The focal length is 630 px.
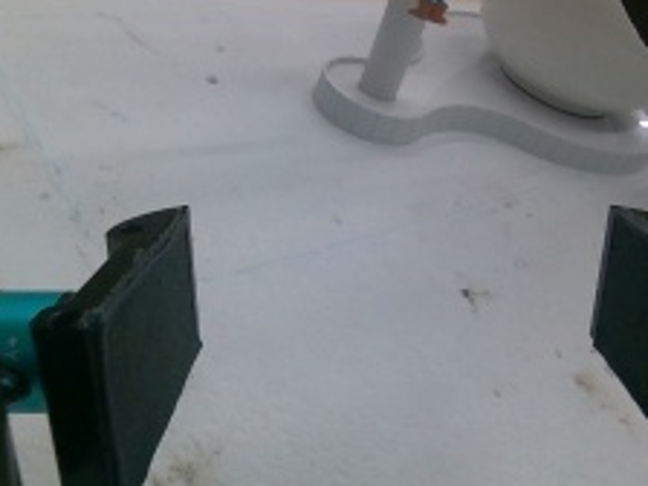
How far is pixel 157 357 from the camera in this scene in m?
0.086

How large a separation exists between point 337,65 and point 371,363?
17.8 centimetres

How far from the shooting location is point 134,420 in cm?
7.9

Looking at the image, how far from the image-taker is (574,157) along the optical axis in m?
0.344

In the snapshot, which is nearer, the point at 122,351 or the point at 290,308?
the point at 122,351

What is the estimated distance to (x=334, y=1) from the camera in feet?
1.414

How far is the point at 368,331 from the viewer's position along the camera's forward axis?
0.684ft

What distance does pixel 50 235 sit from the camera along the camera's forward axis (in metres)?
0.198

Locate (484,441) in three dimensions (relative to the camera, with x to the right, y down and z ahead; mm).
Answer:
(49, 60, 188)

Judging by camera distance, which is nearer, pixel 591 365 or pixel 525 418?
pixel 525 418

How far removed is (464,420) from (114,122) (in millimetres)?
173

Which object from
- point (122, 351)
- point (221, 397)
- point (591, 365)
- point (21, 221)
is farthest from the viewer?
point (591, 365)

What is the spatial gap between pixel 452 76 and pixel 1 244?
256mm

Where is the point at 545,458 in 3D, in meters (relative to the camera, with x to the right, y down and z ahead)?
(0.068, 0.066, 0.190)

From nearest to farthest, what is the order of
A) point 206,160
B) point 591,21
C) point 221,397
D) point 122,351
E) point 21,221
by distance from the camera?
point 122,351 < point 221,397 < point 21,221 < point 206,160 < point 591,21

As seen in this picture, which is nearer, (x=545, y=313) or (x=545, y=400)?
(x=545, y=400)

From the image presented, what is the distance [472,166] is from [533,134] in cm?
5.2

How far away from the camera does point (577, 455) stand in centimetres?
19.5

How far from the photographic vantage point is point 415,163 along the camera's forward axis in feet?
0.982

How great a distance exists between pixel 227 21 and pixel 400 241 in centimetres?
18.0

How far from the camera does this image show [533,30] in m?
0.332

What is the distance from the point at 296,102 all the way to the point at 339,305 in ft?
0.430

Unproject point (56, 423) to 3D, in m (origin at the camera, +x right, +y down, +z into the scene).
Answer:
(-0.031, 0.021, 0.073)
